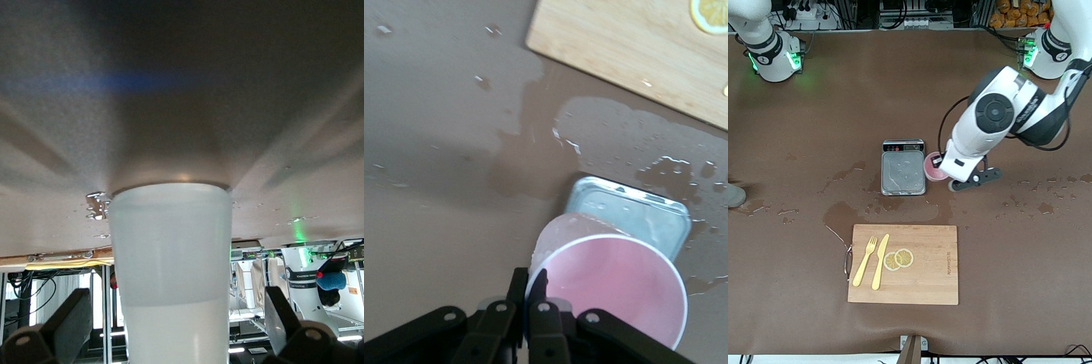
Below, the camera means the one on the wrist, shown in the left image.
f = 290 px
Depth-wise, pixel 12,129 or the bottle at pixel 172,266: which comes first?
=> Pixel 12,129
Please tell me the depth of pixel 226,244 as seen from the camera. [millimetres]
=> 151 millimetres
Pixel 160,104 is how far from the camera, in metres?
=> 0.076 metres
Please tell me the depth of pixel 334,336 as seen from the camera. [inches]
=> 4.0 inches
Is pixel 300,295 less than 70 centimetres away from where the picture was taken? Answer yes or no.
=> No
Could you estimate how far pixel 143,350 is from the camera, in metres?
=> 0.136 metres
